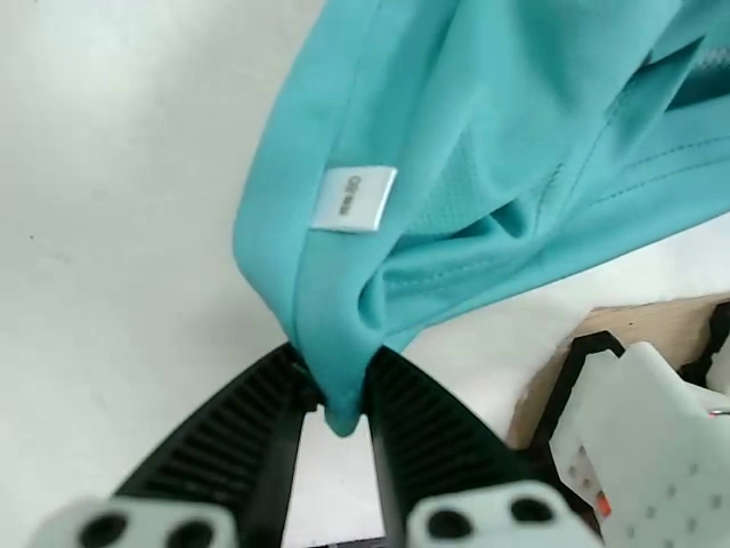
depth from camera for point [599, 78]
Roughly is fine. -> 14 cm
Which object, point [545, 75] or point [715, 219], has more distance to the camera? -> point [715, 219]
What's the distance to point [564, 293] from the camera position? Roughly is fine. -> 20 cm
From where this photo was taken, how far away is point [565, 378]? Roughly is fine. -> 21 cm
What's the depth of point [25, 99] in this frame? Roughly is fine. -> 19 cm
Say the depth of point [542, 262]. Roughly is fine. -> 17 cm
